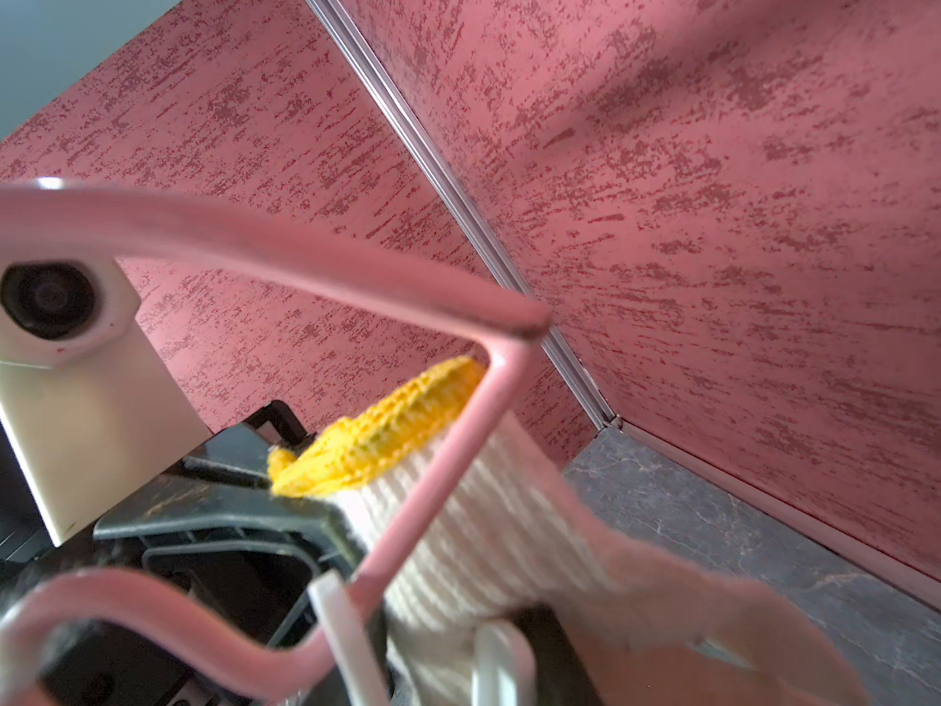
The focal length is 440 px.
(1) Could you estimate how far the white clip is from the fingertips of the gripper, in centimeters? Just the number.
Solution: 2.8
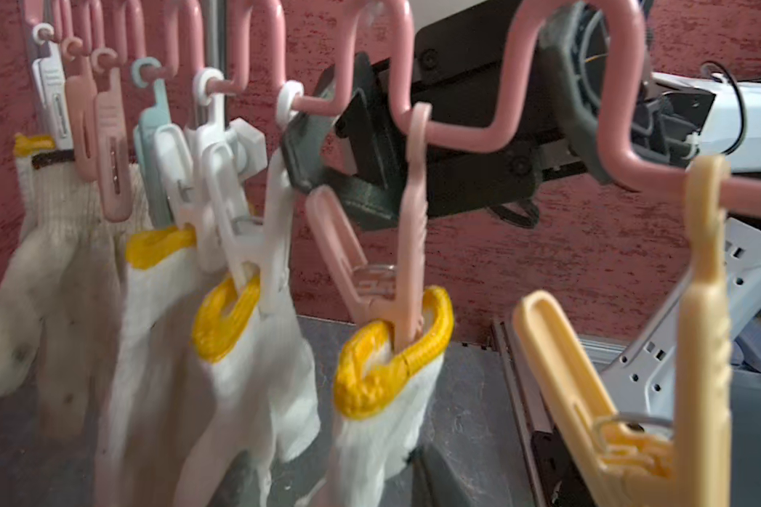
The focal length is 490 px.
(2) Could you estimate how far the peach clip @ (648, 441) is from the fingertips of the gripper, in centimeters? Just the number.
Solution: 5.6
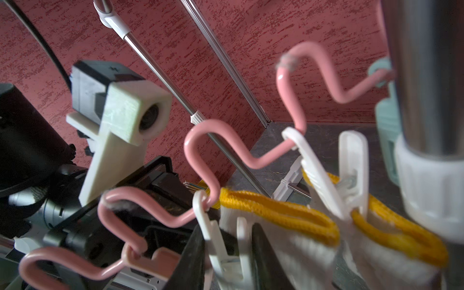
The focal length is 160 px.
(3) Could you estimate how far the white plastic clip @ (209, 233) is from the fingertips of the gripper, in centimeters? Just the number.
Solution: 2.0
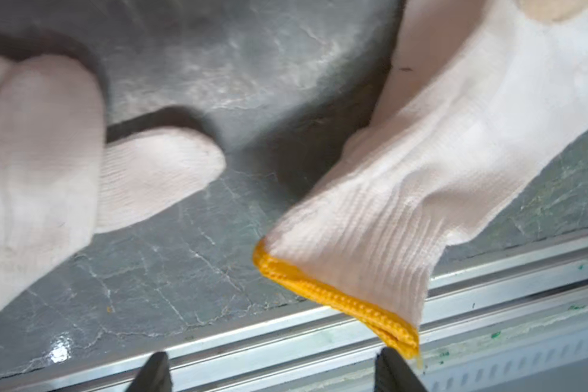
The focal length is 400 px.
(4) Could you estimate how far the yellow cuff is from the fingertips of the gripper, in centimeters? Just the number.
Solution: 5.6
